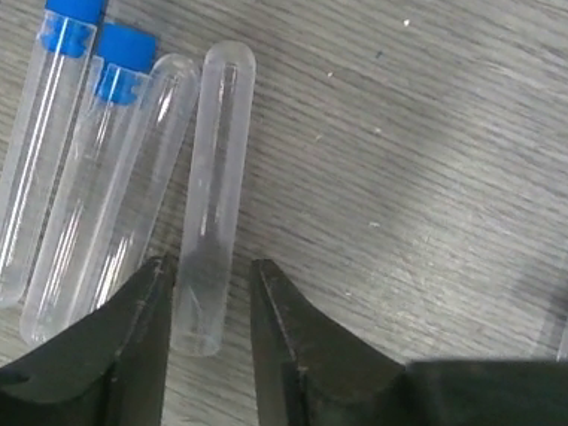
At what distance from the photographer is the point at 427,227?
151 millimetres

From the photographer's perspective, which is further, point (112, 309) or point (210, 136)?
point (210, 136)

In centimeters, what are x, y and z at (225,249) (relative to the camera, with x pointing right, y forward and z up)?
(-1.5, 15.0, -0.9)

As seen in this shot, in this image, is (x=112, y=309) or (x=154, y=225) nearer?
(x=112, y=309)

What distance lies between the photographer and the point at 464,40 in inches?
5.59

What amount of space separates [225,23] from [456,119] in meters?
0.060

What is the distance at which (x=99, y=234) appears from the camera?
14.9cm

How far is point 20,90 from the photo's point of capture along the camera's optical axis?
0.462ft

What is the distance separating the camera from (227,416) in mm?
160

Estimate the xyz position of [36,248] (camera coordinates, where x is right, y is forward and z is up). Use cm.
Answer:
(-6.5, 14.9, -0.9)

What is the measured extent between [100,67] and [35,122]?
23 mm

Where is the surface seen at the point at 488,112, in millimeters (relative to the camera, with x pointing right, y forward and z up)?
(48, 145, 24)

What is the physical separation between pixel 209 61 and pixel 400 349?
0.290 ft

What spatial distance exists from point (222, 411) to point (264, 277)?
0.181 feet

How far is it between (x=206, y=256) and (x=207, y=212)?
0.039 ft

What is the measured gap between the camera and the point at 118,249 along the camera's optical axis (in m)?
0.150

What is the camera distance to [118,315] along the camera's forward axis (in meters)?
0.100

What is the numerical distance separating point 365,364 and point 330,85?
81 mm

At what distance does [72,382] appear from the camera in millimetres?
69

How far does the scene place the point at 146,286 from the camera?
117 mm
